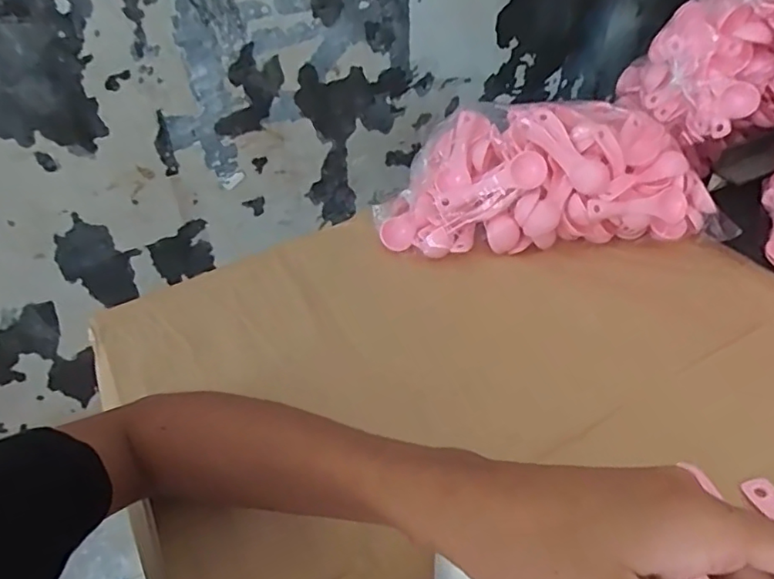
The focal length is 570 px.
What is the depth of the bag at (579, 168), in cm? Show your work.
Edges: (375, 212), (707, 189)
Actual size ≈ 35.0 cm
Size in pixels = √((707 - 375)² + (212 - 189)²) = 333 px
Distance = focal length · actual size / size in pixels = 570 · 35.0 / 333 = 59.9 cm
